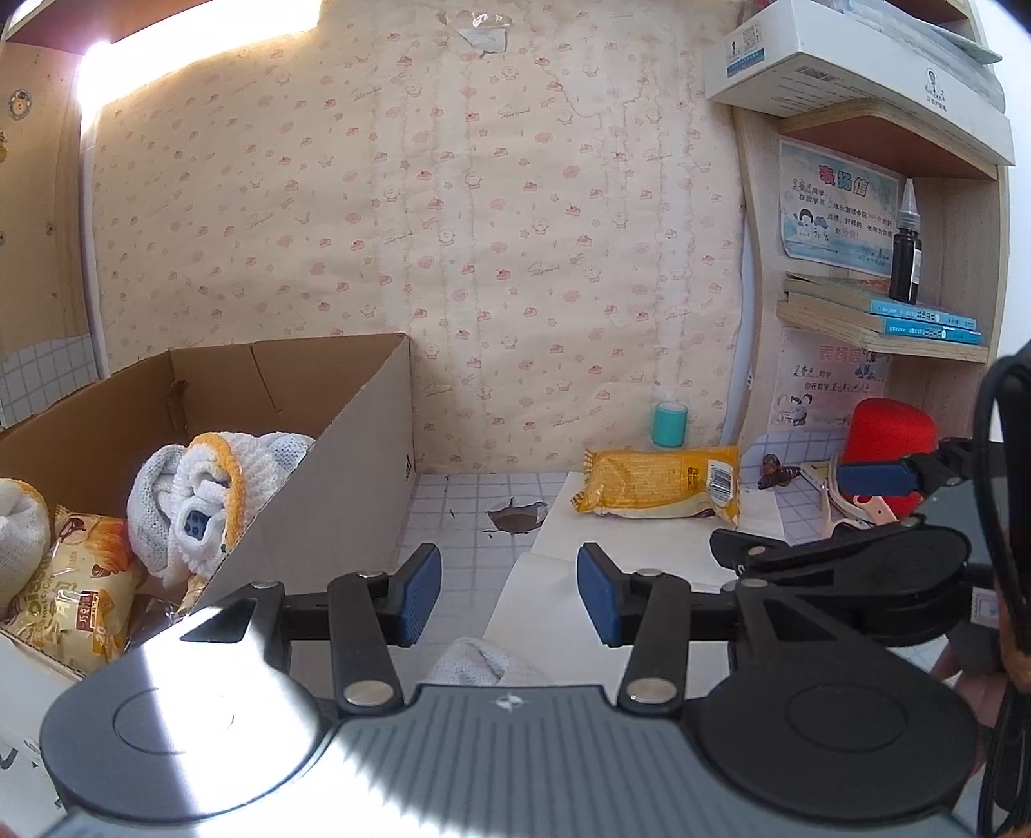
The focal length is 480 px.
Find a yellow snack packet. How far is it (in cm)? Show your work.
Position in the image: (628, 484)
Opposite edges: (654, 517), (660, 452)
Apparent span = sqrt((660 - 654)^2 + (517 - 452)^2) = 65 px
True span ≈ 4.5 cm
Depth = focal length * true span / apparent span = 480 * 4.5 / 65 = 33.2 cm
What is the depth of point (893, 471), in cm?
18.2
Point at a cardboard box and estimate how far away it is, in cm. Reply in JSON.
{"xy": [757, 68], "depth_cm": 18.4}
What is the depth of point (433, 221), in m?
0.318
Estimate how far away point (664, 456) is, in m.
0.321
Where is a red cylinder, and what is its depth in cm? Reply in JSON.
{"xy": [886, 428], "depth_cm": 26.6}
